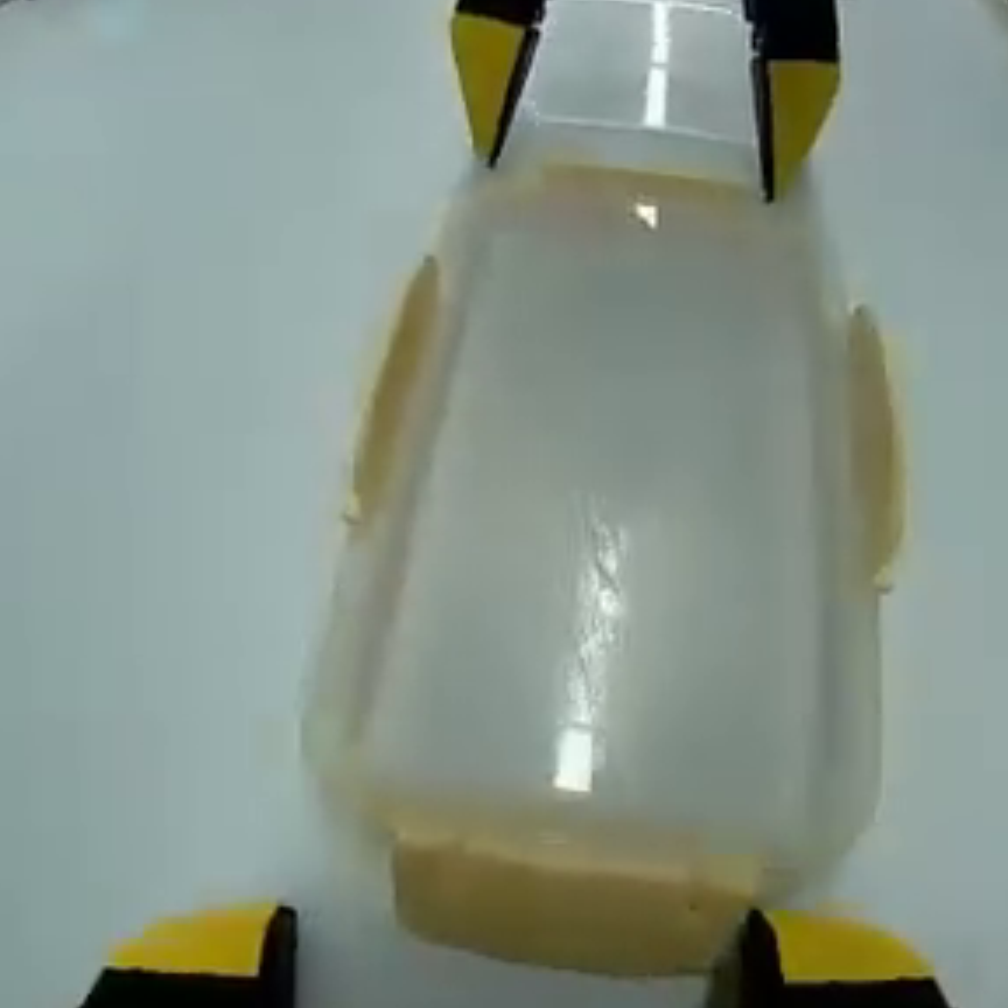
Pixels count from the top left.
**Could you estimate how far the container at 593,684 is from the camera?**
Roughly 14.2 centimetres.

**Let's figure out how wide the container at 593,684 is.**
I'd put it at 11.6 centimetres.

